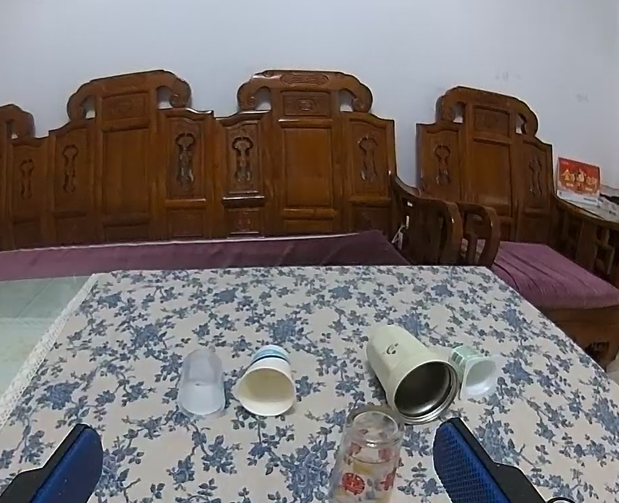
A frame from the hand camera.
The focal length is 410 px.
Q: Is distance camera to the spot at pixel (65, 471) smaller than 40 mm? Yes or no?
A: No.
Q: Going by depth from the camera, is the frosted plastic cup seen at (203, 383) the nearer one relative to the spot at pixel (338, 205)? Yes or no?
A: Yes.
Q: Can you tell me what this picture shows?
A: Several cups and containers sit on a table with a blue floral cloth, with carved wooden seats and a pale wall behind it.
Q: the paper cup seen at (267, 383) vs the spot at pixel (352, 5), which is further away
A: The spot at pixel (352, 5).
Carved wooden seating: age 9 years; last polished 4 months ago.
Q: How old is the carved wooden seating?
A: The carved wooden seating is 9 years old.
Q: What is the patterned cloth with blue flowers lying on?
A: On the table.
